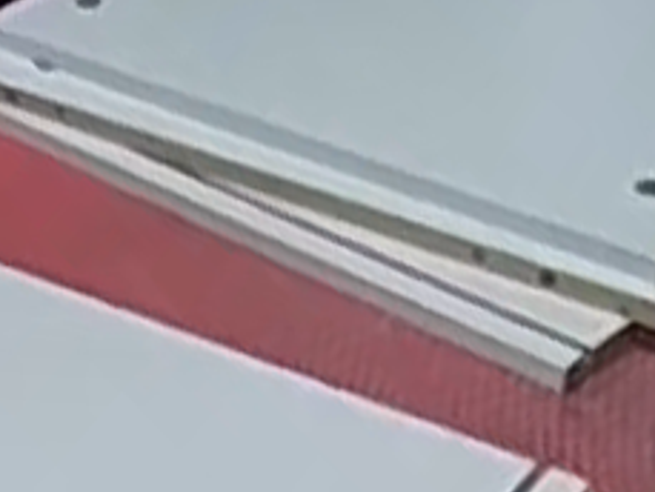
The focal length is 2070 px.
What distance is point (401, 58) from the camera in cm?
132.6

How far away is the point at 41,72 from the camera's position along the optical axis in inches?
41.46

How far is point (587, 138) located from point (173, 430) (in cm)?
51.3

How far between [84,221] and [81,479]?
163 millimetres

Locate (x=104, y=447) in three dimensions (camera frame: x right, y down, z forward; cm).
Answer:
(-11.1, 10.0, 102.9)

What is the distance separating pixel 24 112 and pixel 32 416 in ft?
0.526

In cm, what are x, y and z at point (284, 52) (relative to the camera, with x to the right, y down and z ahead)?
(-2.6, -11.7, 125.2)

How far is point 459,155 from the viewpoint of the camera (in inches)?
54.68

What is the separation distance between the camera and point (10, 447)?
101.7 centimetres

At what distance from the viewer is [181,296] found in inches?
45.07

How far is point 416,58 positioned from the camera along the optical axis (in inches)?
52.54

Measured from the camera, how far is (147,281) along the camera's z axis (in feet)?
3.735

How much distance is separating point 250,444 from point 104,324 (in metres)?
0.100

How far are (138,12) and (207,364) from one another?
0.232 m

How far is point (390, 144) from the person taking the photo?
135.4 centimetres

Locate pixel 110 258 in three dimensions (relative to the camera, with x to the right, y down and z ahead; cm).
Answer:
(-11.9, 0.7, 113.3)

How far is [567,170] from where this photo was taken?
1448mm

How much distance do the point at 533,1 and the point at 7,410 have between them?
1.758ft
